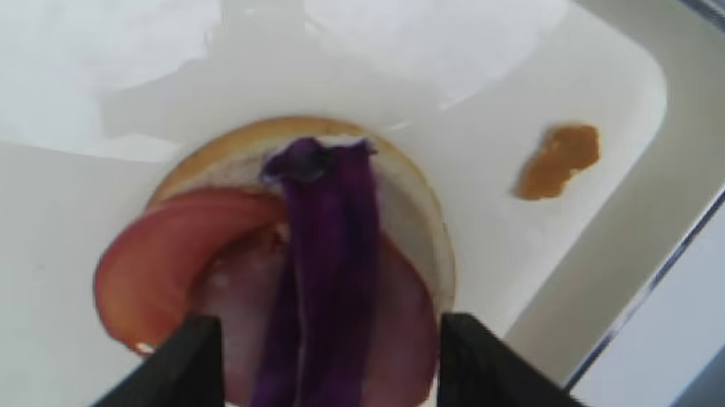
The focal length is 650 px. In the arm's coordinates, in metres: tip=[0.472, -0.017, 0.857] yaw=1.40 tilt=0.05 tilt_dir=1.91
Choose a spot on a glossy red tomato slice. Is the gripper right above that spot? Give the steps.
Glossy red tomato slice: pixel (161, 276)
Spot straight below the gripper: (327, 307)
Gap right in the picture ~ -0.040 m
Gap up in the picture ~ -0.003 m
Picture right, in the arm's axes = (cos(yaw), sin(yaw)) = (cos(1.40), sin(1.40)) = (0.170, 0.985)
Picture up, in the arm's axes = (-sin(yaw), cos(yaw)) = (-0.985, 0.170)
Move = gap right * picture right + gap up * picture up = -0.040 * (0.170, 0.985) + (-0.003) * (-0.985, 0.170) = (-0.004, -0.040) m
Goal = tip + move = (0.472, -0.017) + (-0.004, -0.040) = (0.468, -0.057) m
Distance to move = sqrt((-0.004)**2 + (-0.040)**2) = 0.040 m
Lined up (within 0.02 m)? 0.040 >= 0.02, so no
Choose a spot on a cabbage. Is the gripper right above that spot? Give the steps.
Cabbage: pixel (320, 321)
Spot straight below the gripper: (327, 307)
Gap right in the picture ~ -0.001 m
Gap up in the picture ~ -0.003 m
Picture right, in the arm's axes = (cos(yaw), sin(yaw)) = (cos(1.40), sin(1.40)) = (0.170, 0.985)
Picture up, in the arm's axes = (-sin(yaw), cos(yaw)) = (-0.985, 0.170)
Move = gap right * picture right + gap up * picture up = -0.001 * (0.170, 0.985) + (-0.003) * (-0.985, 0.170) = (0.003, -0.001) m
Goal = tip + move = (0.472, -0.017) + (0.003, -0.001) = (0.475, -0.018) m
Distance to move = sqrt(0.003**2 + (-0.001)**2) = 0.003 m
Lined up (within 0.02 m)? 0.003 < 0.02, so yes
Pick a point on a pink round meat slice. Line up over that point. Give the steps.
Pink round meat slice: pixel (400, 337)
Spot straight below the gripper: (327, 307)
Gap right in the picture ~ 0.019 m
Gap up in the picture ~ -0.016 m
Picture right, in the arm's axes = (cos(yaw), sin(yaw)) = (cos(1.40), sin(1.40)) = (0.170, 0.985)
Picture up, in the arm's axes = (-sin(yaw), cos(yaw)) = (-0.985, 0.170)
Move = gap right * picture right + gap up * picture up = 0.019 * (0.170, 0.985) + (-0.016) * (-0.985, 0.170) = (0.019, 0.016) m
Goal = tip + move = (0.472, -0.017) + (0.019, 0.016) = (0.491, -0.001) m
Distance to move = sqrt(0.019**2 + 0.016**2) = 0.025 m
Lined up already (within 0.02 m)? 0.025 >= 0.02, so no
